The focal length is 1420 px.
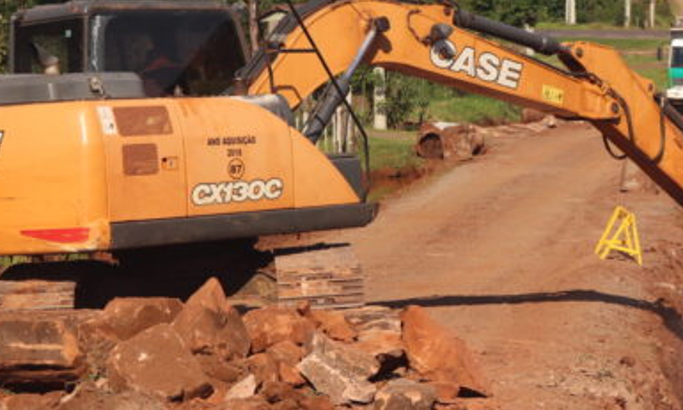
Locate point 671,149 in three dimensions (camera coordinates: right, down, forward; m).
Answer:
(3.74, -0.63, 15.86)

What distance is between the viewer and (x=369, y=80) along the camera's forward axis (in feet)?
139

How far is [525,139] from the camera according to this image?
3724cm

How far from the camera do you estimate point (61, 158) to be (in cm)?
1154

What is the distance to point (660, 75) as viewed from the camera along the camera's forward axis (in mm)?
57239

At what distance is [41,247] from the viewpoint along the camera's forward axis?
11.7 m

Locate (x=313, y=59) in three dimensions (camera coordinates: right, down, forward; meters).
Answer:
(-0.27, -1.39, 13.66)

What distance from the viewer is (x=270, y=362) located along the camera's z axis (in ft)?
39.5

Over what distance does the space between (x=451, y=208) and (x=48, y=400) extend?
15368 mm

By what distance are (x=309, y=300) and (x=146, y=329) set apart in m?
1.69

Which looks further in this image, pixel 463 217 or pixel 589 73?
pixel 463 217

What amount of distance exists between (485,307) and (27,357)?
24.7 feet

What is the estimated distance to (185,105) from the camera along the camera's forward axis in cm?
1210

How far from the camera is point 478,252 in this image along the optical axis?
71.9 ft

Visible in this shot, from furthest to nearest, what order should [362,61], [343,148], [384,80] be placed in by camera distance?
1. [384,80]
2. [343,148]
3. [362,61]

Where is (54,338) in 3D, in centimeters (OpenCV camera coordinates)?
(-230, 107, 1162)

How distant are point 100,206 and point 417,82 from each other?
30719 millimetres

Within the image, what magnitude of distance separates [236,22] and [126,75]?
5.54 feet

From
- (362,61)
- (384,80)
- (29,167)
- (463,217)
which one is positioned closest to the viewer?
(29,167)

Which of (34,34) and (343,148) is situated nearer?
(34,34)

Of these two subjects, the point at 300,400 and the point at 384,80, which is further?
the point at 384,80

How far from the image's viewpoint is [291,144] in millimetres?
12585

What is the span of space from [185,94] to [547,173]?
18.7 meters
